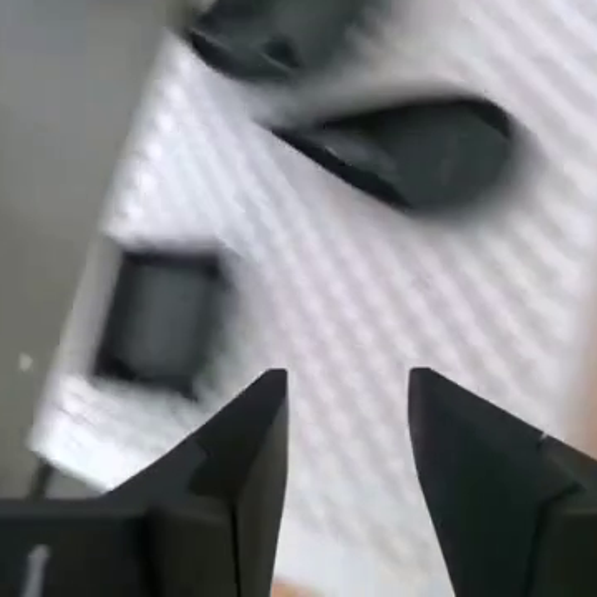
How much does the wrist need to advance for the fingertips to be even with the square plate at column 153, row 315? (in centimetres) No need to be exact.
10cm.
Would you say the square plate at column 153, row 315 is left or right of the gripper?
Left.
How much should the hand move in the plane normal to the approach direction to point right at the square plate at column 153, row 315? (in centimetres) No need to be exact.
Left: 7cm, down: 2cm.
